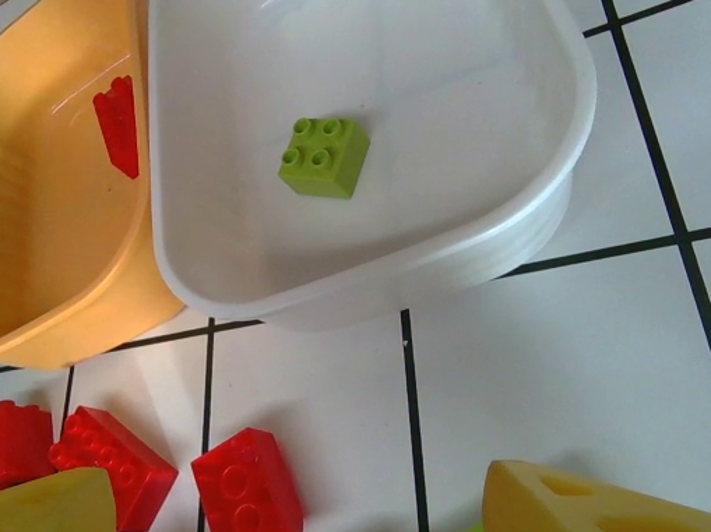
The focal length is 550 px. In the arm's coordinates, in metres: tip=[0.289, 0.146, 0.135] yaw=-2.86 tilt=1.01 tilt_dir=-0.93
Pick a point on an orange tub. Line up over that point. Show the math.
Orange tub: at (42, 274)
Going straight down, the gripper lands at: (457, 522)
Offset right in the picture ≈ -0.245 m
Offset up in the picture ≈ 0.158 m
Picture right, in the arm's axes = (cos(yaw), sin(yaw)) = (cos(-2.86), sin(-2.86)) = (-0.961, -0.278)
Picture up, in the arm's axes = (-sin(yaw), cos(yaw)) = (0.278, -0.961)
Move = offset right × picture right + offset up × picture up = -0.245 × (-0.961, -0.278) + 0.158 × (0.278, -0.961) = (0.279, -0.084) m
New position = tip + move = (0.289, 0.146) + (0.279, -0.084) = (0.568, 0.062) m
Distance to move = √(0.279² + (-0.084)²) = 0.291 m
Already lined up (within 0.02 m)? 0.291 ≥ 0.02, so no
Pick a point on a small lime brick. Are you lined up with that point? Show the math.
Small lime brick: at (321, 162)
Going straight down, the gripper lands at: (457, 522)
Offset right in the picture ≈ -0.035 m
Offset up in the picture ≈ 0.151 m
Picture right, in the arm's axes = (cos(yaw), sin(yaw)) = (cos(-2.86), sin(-2.86)) = (-0.961, -0.278)
Picture up, in the arm's axes = (-sin(yaw), cos(yaw)) = (0.278, -0.961)
Move = offset right × picture right + offset up × picture up = -0.035 × (-0.961, -0.278) + 0.151 × (0.278, -0.961) = (0.076, -0.135) m
New position = tip + move = (0.289, 0.146) + (0.076, -0.135) = (0.365, 0.011) m
Distance to move = √(0.076² + (-0.135)²) = 0.155 m
Lined up (within 0.02 m)? 0.155 ≥ 0.02, so no
